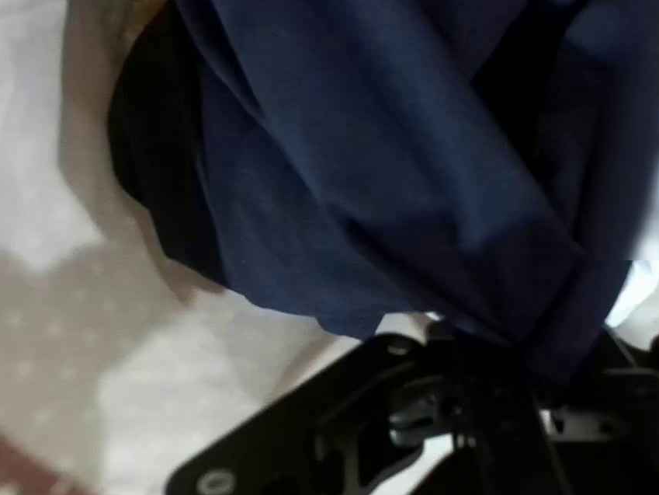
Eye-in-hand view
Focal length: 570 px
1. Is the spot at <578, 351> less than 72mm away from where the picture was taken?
No.
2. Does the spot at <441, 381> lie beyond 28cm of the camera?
No.
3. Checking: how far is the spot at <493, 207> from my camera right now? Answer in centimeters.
Approx. 11cm.
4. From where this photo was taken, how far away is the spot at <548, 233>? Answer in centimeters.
Approx. 11cm.
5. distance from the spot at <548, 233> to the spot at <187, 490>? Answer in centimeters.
Approx. 8cm.
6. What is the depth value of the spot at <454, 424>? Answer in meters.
Approx. 0.12m.
